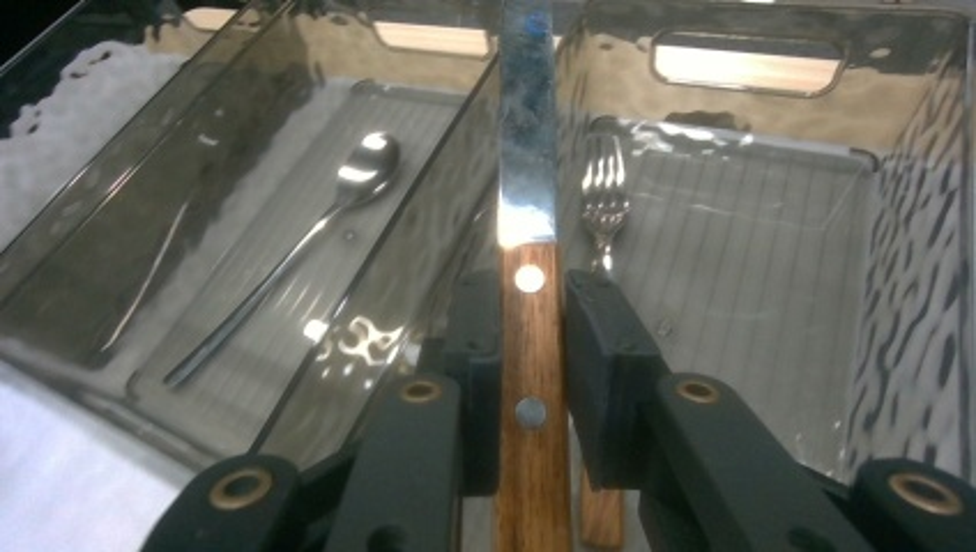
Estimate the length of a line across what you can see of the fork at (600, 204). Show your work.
Physical span ≈ 2.4 cm
Edge pixels: (583, 204), (629, 204)
Span in the image = 629 - 583 = 46 px
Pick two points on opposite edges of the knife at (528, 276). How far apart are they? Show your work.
Physical span ≈ 1.1 cm
Edge pixels: (500, 276), (558, 276)
Span in the image = 558 - 500 = 58 px
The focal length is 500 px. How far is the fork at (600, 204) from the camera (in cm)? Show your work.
Distance from the camera = focal length × physical span / span in the image = 500 × 2.4 / 46 = 26.1 cm
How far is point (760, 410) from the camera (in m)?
0.204
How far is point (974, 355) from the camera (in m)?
0.131
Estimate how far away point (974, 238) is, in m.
0.146
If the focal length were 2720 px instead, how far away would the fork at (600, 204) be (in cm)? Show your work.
Distance from the camera = focal length × physical span / span in the image = 2720 × 2.4 / 46 = 141.9 cm
